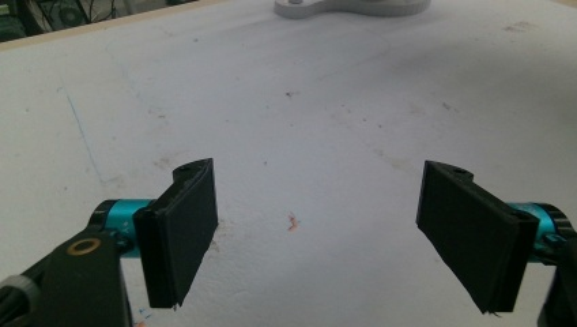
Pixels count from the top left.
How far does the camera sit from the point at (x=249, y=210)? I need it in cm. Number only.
19.4
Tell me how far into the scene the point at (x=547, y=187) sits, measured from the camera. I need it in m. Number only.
0.215
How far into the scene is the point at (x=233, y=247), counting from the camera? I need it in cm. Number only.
17.4
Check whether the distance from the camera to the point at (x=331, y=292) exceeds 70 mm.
Yes
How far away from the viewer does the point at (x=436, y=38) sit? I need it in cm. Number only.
41.2
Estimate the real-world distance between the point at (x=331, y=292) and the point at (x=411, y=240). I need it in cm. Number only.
6.2
